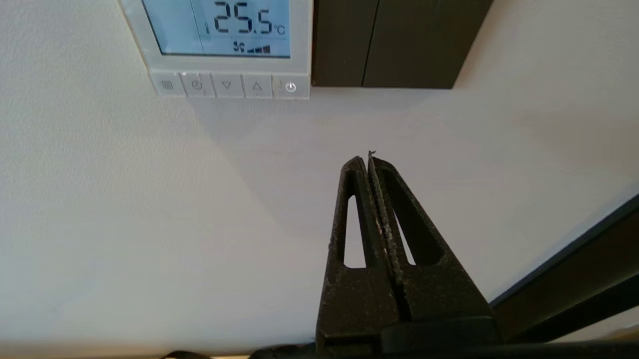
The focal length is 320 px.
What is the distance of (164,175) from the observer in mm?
246

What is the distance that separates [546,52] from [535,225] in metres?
0.22

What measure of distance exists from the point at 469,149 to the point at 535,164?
2.58 inches

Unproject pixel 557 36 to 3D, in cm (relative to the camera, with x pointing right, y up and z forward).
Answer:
(13.2, 8.1, 17.7)

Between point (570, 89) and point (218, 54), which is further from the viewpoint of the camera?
point (570, 89)

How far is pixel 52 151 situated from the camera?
0.743ft

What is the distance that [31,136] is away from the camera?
216 mm

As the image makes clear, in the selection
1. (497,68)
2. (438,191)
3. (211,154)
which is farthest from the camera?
(438,191)

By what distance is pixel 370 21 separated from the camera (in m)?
0.15

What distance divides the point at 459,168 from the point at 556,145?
7.3 cm

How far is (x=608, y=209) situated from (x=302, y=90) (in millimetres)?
342

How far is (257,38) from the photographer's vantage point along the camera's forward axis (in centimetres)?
15.1

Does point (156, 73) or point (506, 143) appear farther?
point (506, 143)

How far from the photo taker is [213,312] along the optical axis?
0.51 metres

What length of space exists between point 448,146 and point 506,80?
2.33 inches

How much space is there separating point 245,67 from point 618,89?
23.7 cm

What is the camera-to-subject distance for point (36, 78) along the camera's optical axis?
0.598ft

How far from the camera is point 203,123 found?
0.698 ft

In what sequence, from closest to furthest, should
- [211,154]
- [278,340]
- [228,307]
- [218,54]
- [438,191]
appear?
[218,54], [211,154], [438,191], [228,307], [278,340]

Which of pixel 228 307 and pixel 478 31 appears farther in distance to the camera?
pixel 228 307

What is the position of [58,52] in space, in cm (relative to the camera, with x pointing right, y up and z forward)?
(-14.1, 7.0, 17.1)

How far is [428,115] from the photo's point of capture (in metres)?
0.22

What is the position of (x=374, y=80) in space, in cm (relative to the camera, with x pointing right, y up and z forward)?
(3.0, 5.7, 17.9)
